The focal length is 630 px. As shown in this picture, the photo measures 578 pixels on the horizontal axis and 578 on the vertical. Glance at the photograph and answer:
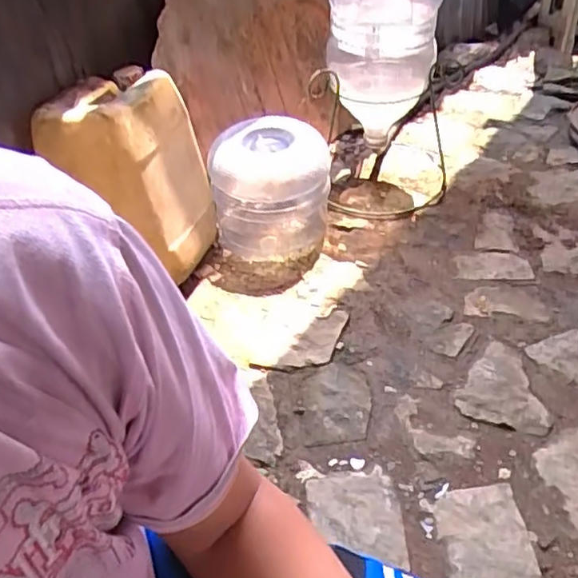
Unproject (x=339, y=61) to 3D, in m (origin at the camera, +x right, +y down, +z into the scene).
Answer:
(0.108, -0.488, 1.350)

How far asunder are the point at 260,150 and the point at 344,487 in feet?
2.253

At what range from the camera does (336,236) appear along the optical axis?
1.441 meters

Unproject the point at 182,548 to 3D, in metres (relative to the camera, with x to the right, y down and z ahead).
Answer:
(-0.082, 0.200, 0.483)

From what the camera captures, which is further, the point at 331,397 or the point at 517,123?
the point at 517,123

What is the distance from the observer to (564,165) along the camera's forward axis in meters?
1.650

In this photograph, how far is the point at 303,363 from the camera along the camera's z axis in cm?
118.1

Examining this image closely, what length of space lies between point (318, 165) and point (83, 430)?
1097mm

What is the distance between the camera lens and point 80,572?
0.296 metres

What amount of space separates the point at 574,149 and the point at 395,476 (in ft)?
3.862

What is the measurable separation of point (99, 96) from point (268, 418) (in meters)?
0.655

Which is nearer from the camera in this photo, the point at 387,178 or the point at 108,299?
the point at 108,299

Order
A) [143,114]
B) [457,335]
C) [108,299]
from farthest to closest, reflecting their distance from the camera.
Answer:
1. [457,335]
2. [143,114]
3. [108,299]

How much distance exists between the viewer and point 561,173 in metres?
1.625

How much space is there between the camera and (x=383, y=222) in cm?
149.2

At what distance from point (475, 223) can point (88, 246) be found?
4.492 ft

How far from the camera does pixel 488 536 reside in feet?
3.101

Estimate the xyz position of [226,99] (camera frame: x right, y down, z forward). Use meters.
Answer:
(-0.144, -0.439, 1.455)

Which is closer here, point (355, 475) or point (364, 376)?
point (355, 475)

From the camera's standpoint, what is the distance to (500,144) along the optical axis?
5.704 feet

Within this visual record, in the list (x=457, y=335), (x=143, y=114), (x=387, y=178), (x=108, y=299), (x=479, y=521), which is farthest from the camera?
(x=387, y=178)

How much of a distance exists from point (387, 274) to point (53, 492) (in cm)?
115.8

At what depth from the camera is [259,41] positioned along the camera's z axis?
4.933ft
